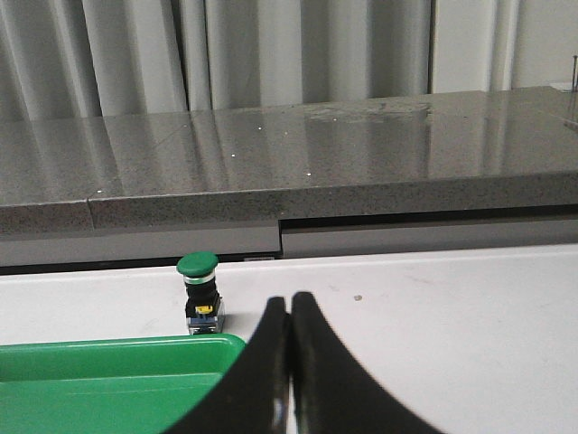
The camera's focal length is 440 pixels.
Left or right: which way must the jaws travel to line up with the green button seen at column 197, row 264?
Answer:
Left
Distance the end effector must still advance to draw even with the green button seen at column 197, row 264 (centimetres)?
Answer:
26.8 cm
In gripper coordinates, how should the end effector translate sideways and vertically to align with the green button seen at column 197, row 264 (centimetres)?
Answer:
Left 8.7 cm, down 12.3 cm
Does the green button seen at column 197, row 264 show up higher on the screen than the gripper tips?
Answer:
Yes
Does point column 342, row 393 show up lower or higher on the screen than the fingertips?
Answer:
Lower
